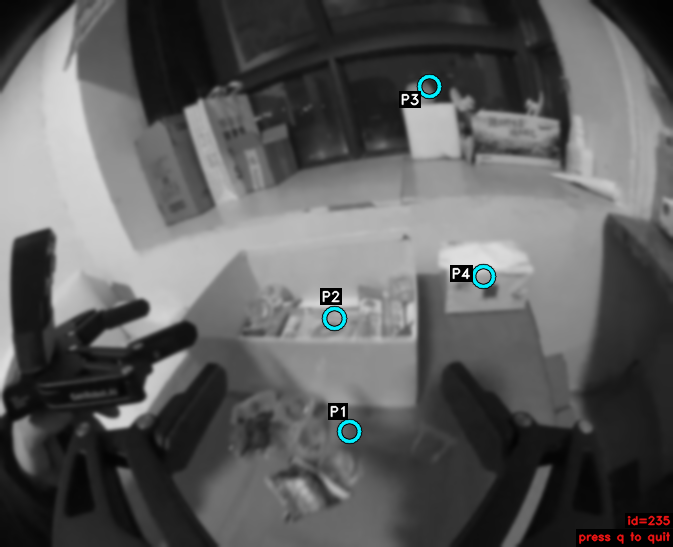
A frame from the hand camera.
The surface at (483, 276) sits 30.0 cm from the camera.
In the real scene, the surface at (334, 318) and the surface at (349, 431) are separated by 16.5 cm, point to point.
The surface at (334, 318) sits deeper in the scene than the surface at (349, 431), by 11.7 cm.
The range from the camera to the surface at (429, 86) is 56.4 cm.
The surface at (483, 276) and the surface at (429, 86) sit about 66.5 cm from each other.
